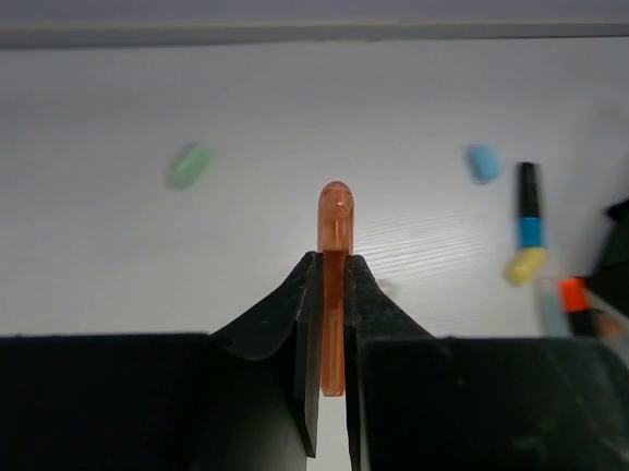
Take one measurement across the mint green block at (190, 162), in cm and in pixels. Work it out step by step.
Physical size ≈ 5.5 cm
Edges: (167, 186), (206, 147)
Size in pixels = √((206 − 167)² + (186 − 147)²) = 55 px
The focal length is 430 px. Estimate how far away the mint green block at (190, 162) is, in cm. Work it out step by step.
Depth = focal length × physical size / size in pixels = 430 × 5.5 / 55 = 43.0 cm
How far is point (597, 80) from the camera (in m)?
0.590
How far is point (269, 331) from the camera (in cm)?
8.0
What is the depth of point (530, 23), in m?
0.610
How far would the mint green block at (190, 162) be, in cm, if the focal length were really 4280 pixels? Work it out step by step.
Depth = focal length × physical size / size in pixels = 4280 × 5.5 / 55 = 428.0 cm
